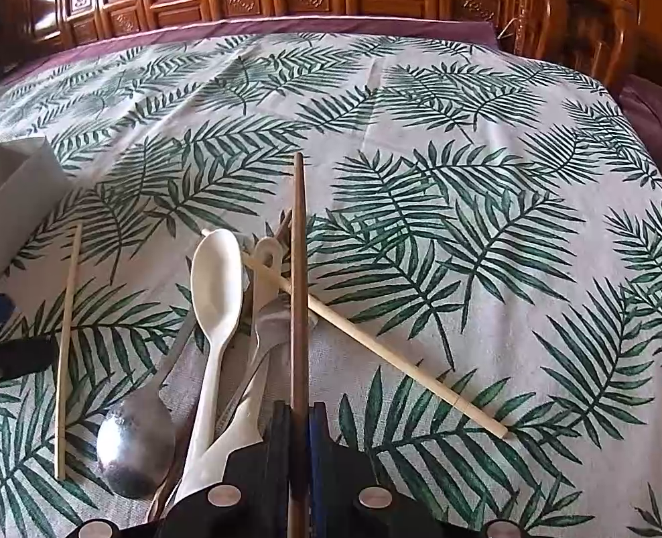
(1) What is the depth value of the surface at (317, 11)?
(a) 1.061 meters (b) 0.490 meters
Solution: (a)
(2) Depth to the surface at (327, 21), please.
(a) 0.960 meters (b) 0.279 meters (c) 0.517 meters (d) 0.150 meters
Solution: (a)
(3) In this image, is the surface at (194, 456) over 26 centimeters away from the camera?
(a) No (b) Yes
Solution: (a)
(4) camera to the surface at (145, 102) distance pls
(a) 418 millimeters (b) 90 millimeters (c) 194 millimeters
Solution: (a)
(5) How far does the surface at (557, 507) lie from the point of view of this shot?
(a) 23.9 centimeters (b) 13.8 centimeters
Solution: (b)
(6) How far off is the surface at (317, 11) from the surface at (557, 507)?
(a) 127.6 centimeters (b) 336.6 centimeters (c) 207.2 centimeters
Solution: (a)
